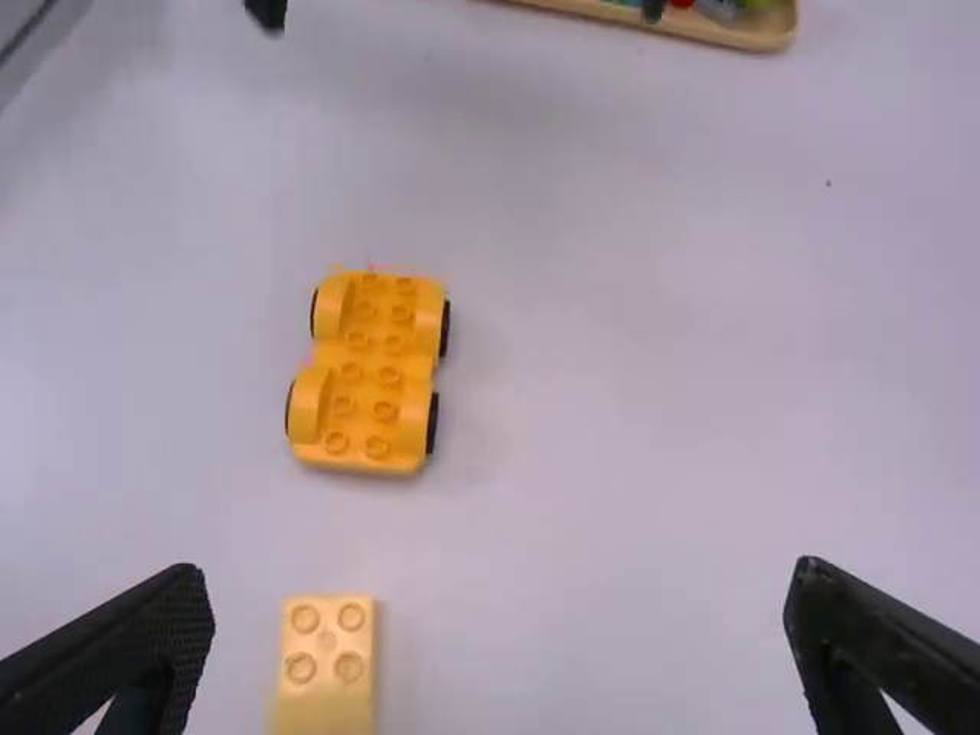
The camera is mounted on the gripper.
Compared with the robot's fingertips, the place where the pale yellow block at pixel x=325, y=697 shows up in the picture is lower.
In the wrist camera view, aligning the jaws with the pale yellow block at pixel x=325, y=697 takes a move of 2.3 inches to the left and 4.6 inches down.
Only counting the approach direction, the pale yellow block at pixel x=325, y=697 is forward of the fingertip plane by 2.5 inches.
